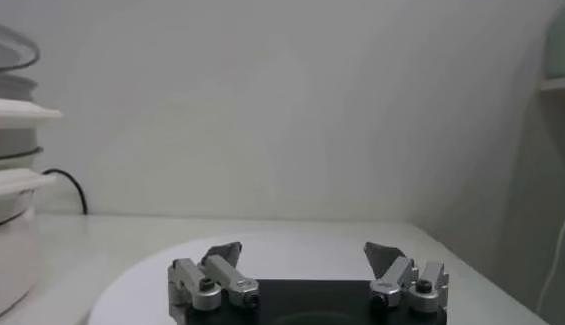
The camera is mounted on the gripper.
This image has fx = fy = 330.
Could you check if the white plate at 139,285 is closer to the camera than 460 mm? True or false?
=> true
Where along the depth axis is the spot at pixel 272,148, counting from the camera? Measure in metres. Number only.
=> 0.62
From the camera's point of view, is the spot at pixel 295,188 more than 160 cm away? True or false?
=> false
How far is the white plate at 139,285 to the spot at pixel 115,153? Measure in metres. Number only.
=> 0.35
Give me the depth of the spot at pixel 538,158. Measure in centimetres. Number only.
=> 64
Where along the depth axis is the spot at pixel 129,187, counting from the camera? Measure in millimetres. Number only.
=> 619
